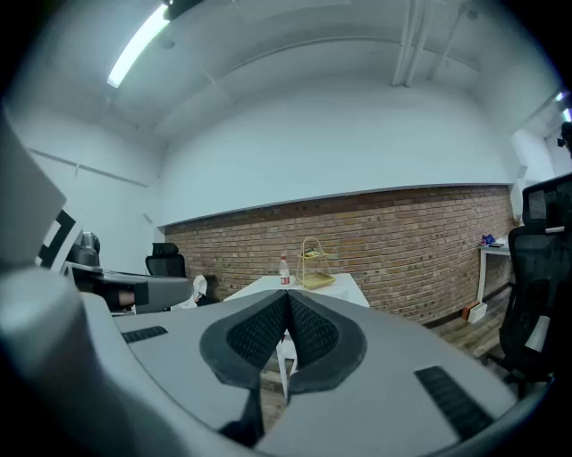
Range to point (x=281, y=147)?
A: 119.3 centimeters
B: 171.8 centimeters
A
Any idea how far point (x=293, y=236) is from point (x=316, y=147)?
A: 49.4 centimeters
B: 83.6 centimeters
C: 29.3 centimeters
B
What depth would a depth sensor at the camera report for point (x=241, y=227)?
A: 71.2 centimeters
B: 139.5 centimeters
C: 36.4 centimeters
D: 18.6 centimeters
B
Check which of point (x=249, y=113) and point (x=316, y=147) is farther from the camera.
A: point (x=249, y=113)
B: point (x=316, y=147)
A
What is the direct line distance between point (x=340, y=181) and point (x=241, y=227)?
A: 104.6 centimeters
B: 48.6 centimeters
A
